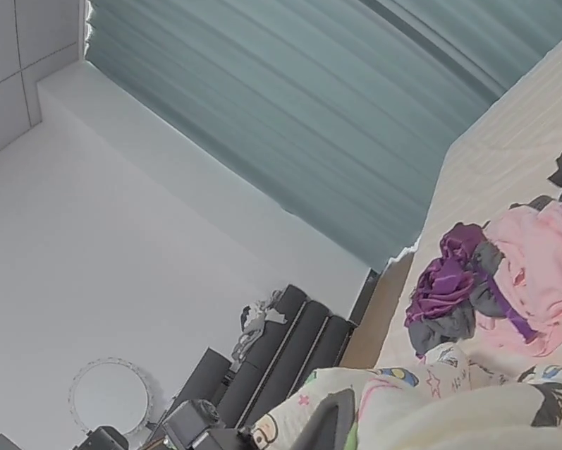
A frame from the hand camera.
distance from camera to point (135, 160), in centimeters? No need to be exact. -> Close to 246 cm.
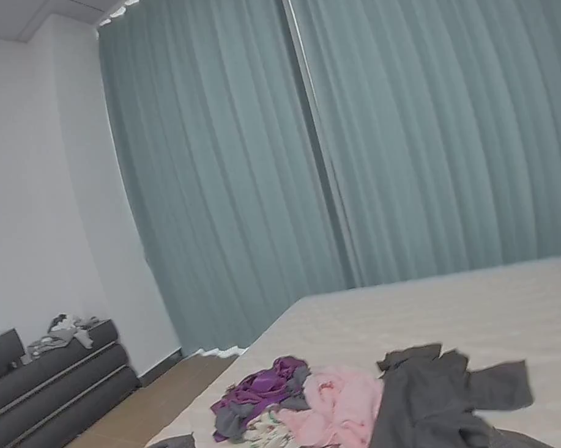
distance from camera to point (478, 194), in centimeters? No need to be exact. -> Close to 146 cm.
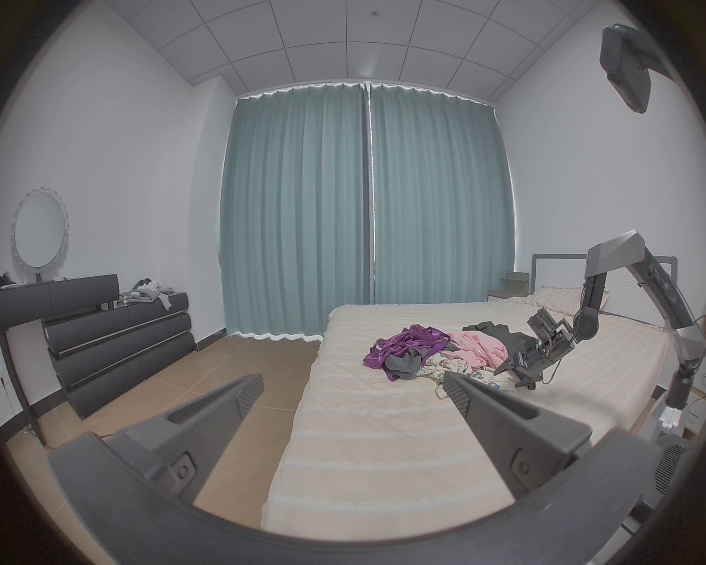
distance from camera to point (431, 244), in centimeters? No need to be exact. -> Close to 179 cm.
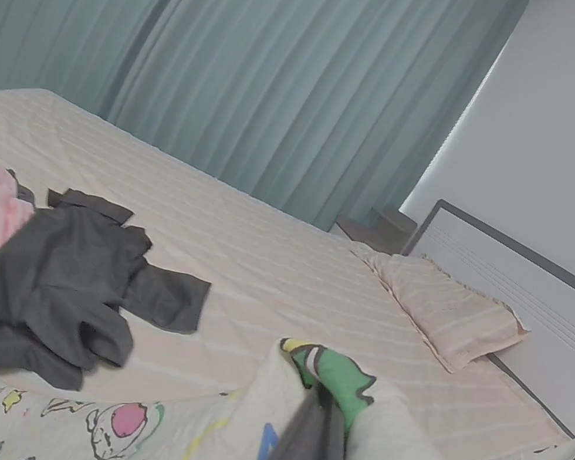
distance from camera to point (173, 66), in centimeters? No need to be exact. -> Close to 136 cm.
